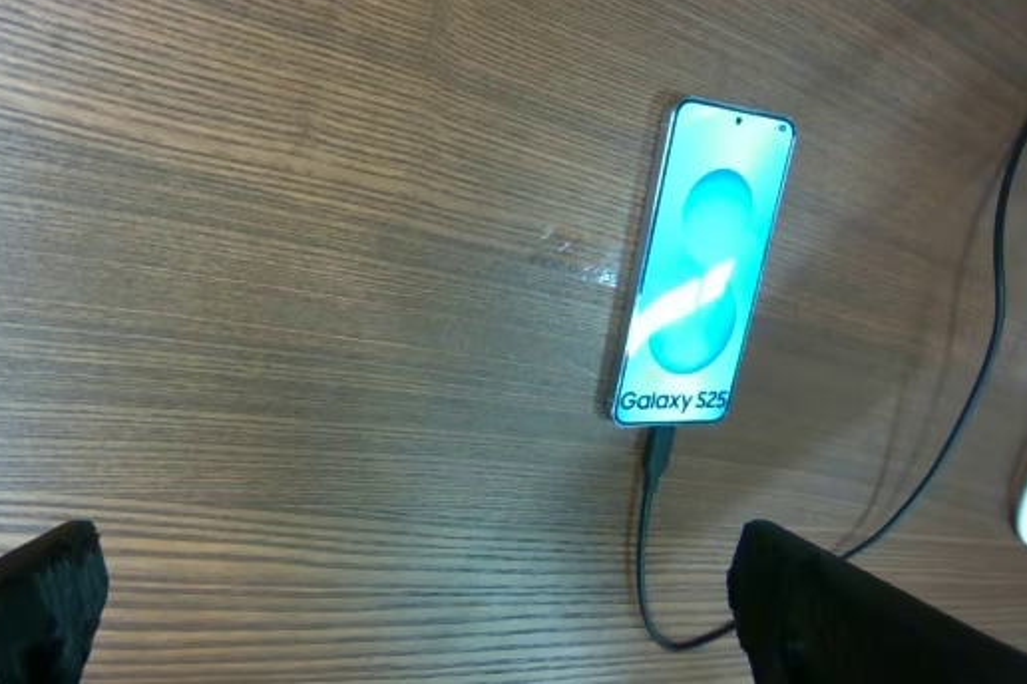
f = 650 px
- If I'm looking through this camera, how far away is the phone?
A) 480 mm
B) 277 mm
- B
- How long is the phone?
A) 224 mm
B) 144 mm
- B
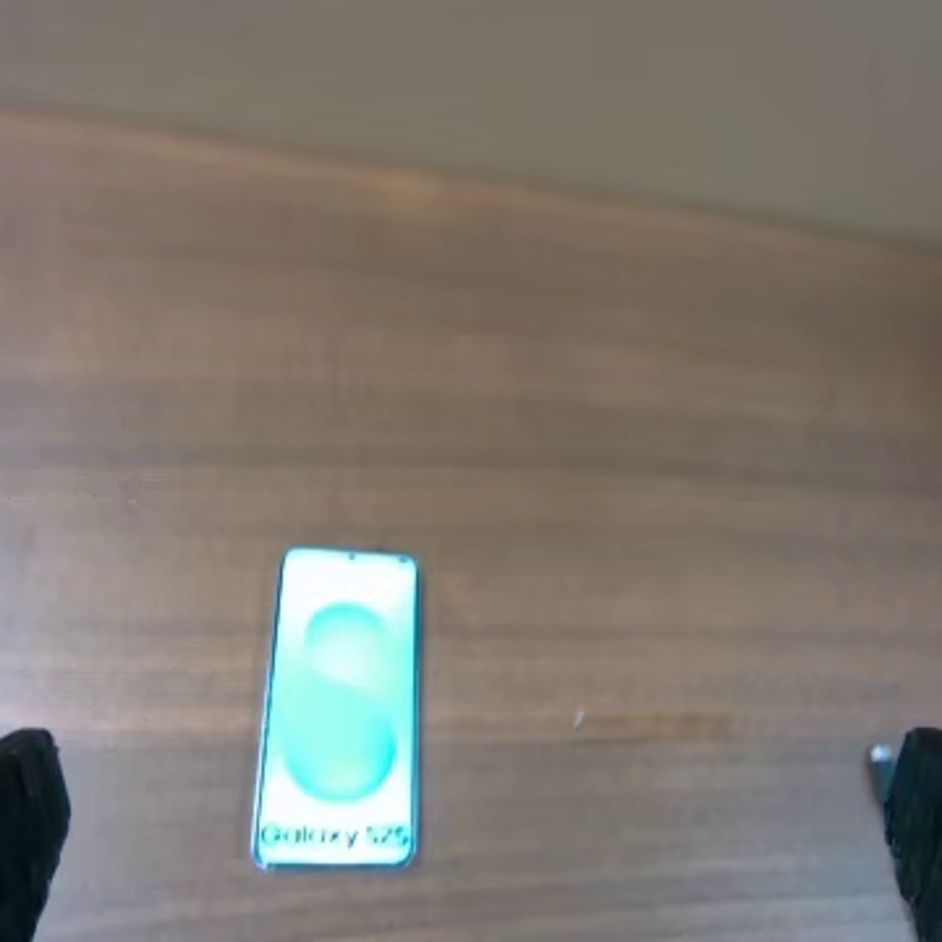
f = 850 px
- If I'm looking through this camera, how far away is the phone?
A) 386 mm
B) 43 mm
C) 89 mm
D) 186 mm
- A
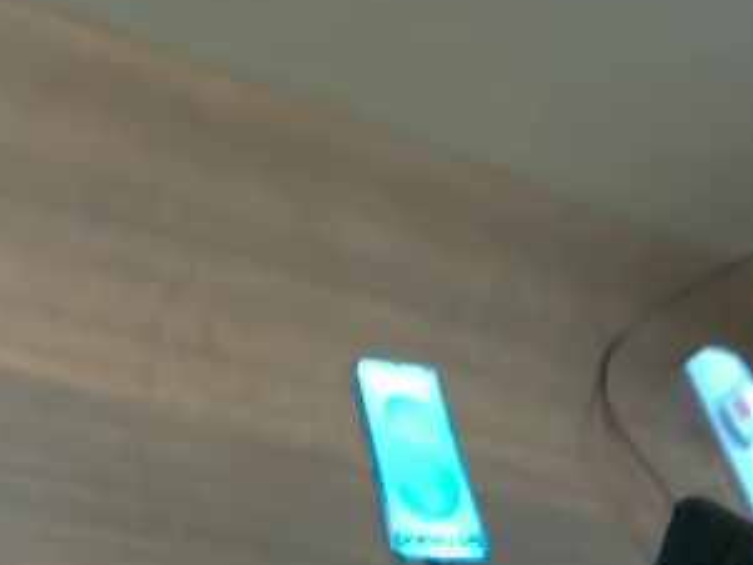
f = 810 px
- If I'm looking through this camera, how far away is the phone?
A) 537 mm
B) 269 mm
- A
